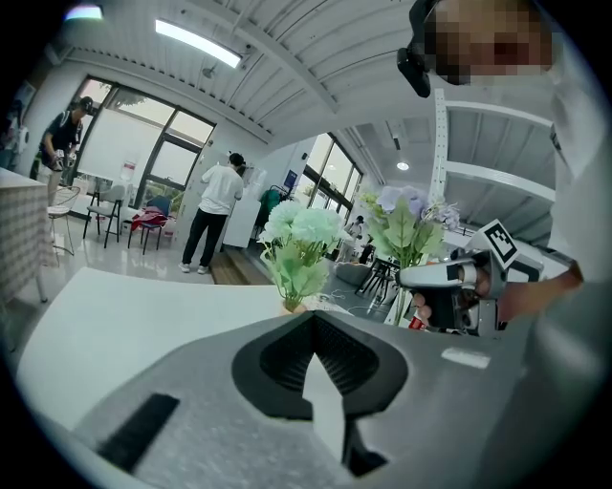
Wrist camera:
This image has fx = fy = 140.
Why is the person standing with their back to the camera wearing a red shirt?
The shirt is white, not red.
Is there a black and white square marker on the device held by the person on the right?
Yes, a black and white square marker is attached to it.
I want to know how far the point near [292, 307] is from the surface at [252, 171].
roughly 3.02 meters
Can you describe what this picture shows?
A fisheye view from a gripper shows artificial-looking flowers by a white table, a person holding a handheld device on the right, and other people standing in a bright room with large windows.
